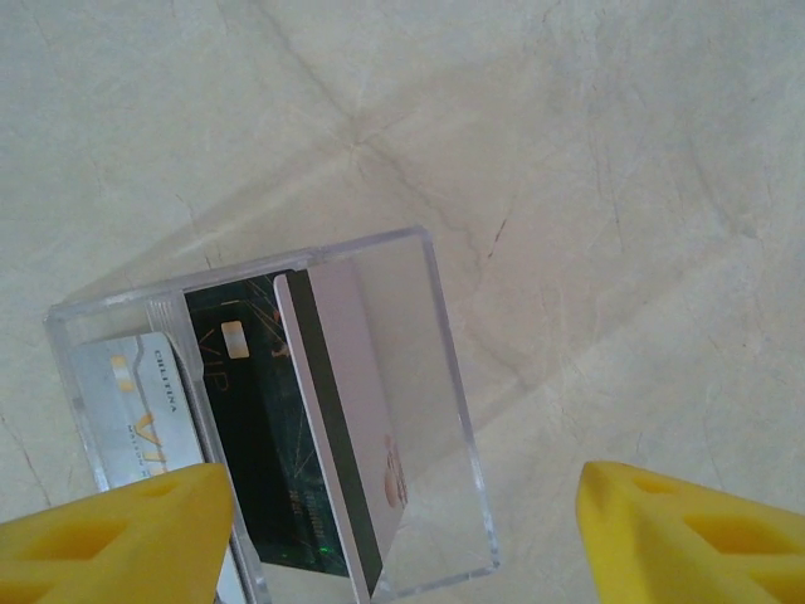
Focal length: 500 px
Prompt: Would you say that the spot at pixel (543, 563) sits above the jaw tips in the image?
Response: No.

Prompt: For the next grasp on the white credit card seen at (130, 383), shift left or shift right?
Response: From what I can see, left.

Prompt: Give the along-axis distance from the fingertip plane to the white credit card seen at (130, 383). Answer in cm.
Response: About 4.9 centimeters.

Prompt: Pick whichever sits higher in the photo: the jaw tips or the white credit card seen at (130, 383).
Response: The white credit card seen at (130, 383) is higher in the photo.

